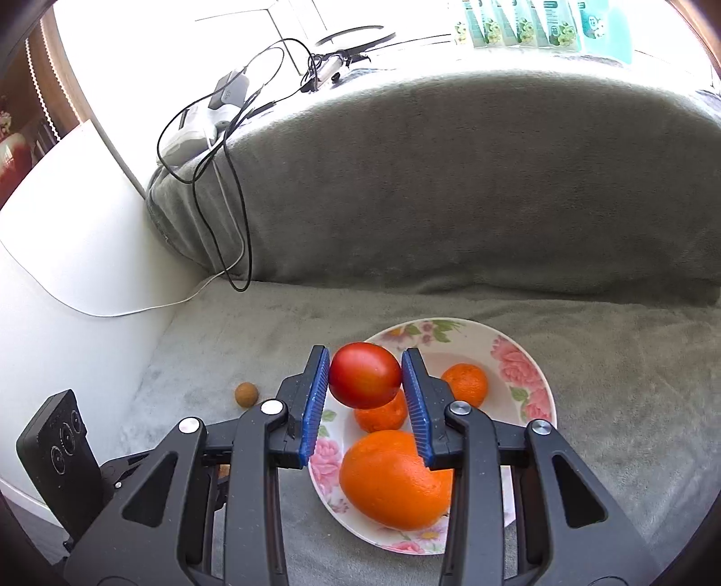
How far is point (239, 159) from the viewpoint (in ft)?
0.77

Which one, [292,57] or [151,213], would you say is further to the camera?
[292,57]

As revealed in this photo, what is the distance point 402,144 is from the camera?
7.10 inches

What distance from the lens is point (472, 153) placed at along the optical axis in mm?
166

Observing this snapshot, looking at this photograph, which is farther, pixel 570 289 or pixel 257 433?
pixel 570 289

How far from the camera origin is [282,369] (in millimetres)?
275

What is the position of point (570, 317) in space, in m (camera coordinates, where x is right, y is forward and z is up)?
(0.186, 0.195, -0.030)

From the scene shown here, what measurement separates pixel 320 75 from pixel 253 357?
1.375 ft

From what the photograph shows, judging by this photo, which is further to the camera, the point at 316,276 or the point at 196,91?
the point at 196,91

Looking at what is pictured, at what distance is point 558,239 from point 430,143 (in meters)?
0.13

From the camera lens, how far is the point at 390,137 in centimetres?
17.9

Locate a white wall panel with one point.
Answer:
[68, 252]

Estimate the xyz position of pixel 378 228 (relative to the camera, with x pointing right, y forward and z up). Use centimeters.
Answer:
(1.5, 25.7, 5.2)

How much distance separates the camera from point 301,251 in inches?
12.75

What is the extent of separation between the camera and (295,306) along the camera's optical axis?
32.5 centimetres

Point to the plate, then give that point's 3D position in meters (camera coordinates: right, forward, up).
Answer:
(518, 361), at (0.112, 0.171, -0.055)

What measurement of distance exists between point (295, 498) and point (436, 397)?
0.625ft

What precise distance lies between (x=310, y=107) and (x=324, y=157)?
0.146 ft

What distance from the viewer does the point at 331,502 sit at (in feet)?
0.49

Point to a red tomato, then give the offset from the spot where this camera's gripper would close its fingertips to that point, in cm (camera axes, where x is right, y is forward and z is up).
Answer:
(365, 380), offset (0.0, -1.5, -0.5)
